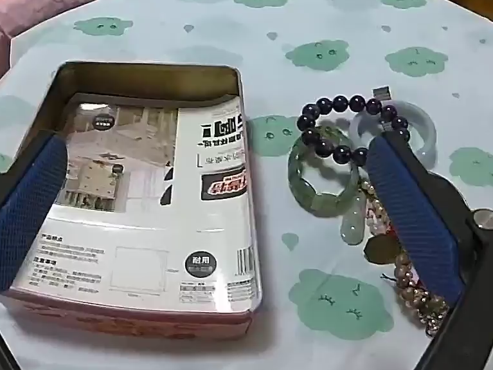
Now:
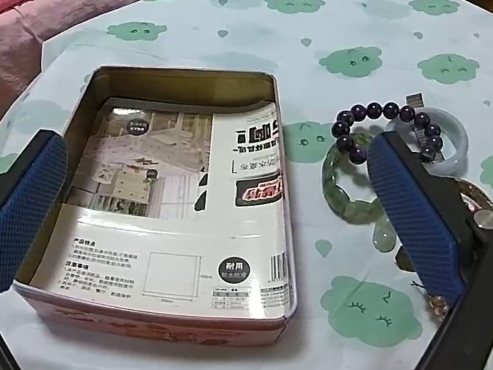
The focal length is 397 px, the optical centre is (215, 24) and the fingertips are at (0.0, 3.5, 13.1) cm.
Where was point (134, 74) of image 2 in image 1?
[99, 69]
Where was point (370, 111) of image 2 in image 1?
[336, 104]
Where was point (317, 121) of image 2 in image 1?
[283, 115]
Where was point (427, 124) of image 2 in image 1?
[393, 117]
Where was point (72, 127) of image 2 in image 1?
[37, 122]
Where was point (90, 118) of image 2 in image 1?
[56, 114]
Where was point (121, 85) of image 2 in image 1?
[86, 80]
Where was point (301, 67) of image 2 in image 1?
[267, 60]
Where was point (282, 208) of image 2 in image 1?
[247, 202]
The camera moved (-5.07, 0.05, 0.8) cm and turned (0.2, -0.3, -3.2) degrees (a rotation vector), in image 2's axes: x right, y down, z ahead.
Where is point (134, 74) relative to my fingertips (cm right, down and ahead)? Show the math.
Same point in image 1: (99, 69)
Lens distortion: too large to triangulate
Depth ≈ 31.8 cm
Right of the camera ≈ -6.7 cm
Down from the camera ≈ 4.1 cm
Offset = (right, down, depth) - fingertips = (-6.7, 4.1, 31.8) - (0.0, 3.5, 13.1) = (-6.7, 0.6, 18.7) cm
Between the fingers? no
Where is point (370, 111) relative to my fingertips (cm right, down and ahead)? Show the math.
Same point in image 1: (336, 104)
Lens distortion: too large to triangulate
Depth ≈ 29.3 cm
Right of the camera ≈ 12.3 cm
Down from the camera ≈ 6.9 cm
Offset = (right, down, depth) - fingertips = (12.3, 6.9, 29.3) - (0.0, 3.5, 13.1) = (12.3, 3.4, 16.2) cm
Between the fingers? no
